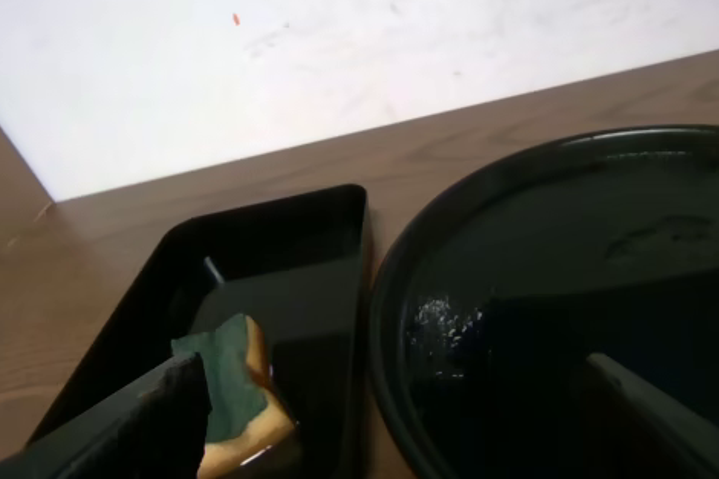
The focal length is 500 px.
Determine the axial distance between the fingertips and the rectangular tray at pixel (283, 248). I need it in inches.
12.1 in.

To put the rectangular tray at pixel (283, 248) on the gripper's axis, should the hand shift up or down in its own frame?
Down.

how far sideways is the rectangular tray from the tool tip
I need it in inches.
Left by 3.7 in.

